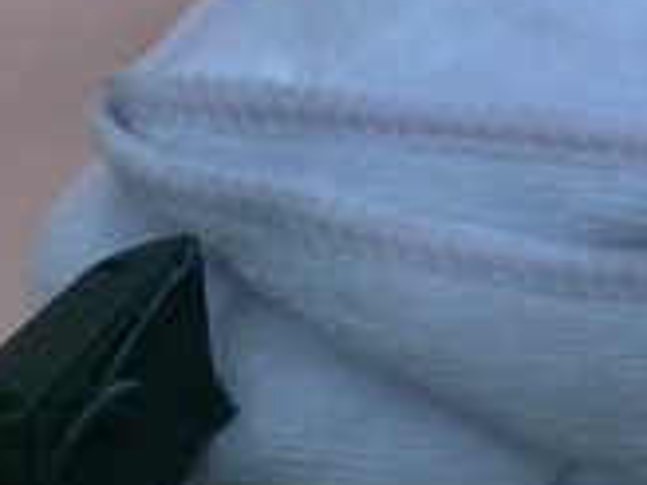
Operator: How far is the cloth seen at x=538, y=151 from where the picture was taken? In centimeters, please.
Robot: 9.2 cm
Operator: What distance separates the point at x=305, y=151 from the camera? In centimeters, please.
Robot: 10.1 cm
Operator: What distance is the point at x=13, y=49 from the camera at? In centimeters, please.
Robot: 21.0 cm
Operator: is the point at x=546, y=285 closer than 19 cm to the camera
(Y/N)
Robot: Y
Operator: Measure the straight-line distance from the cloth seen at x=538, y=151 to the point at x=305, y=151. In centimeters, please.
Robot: 2.7 cm
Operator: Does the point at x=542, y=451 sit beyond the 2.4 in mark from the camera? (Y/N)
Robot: Y
